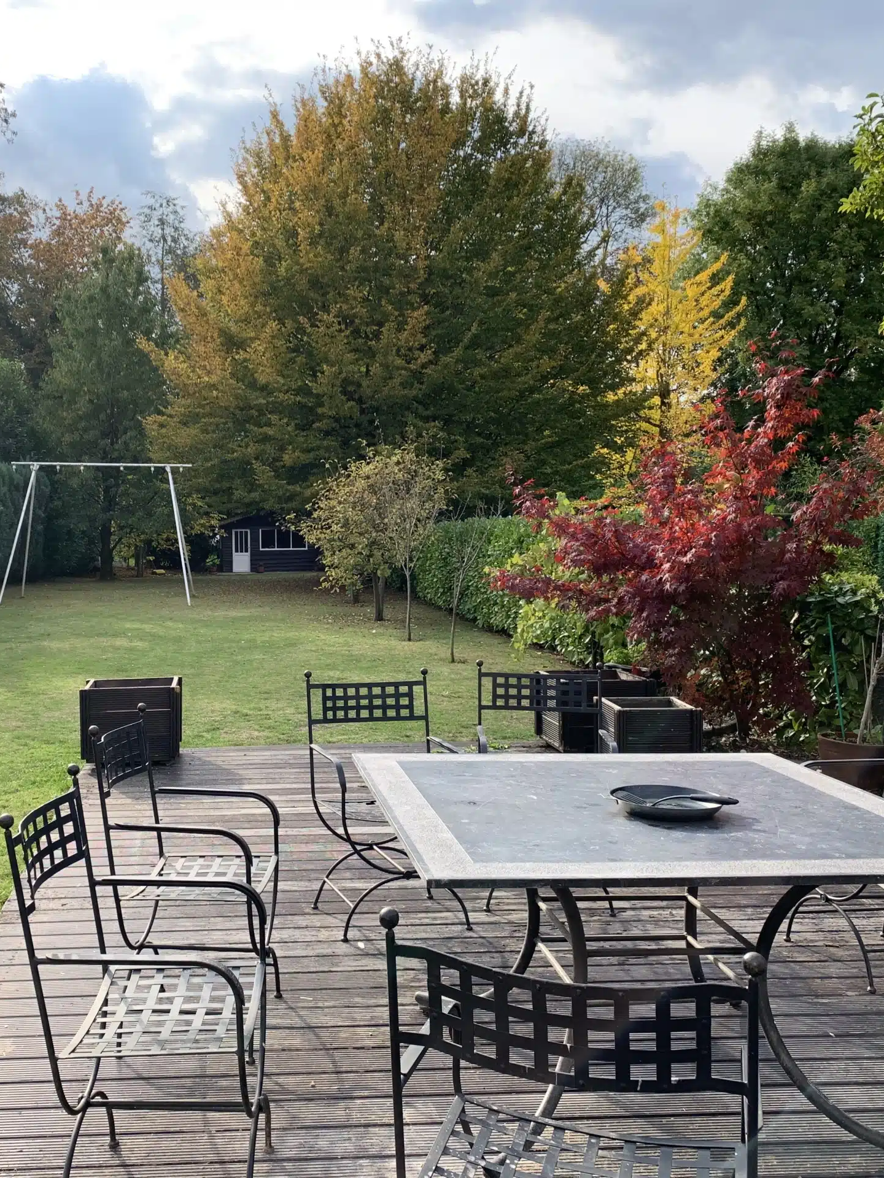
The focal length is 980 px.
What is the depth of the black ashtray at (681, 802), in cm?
293.9
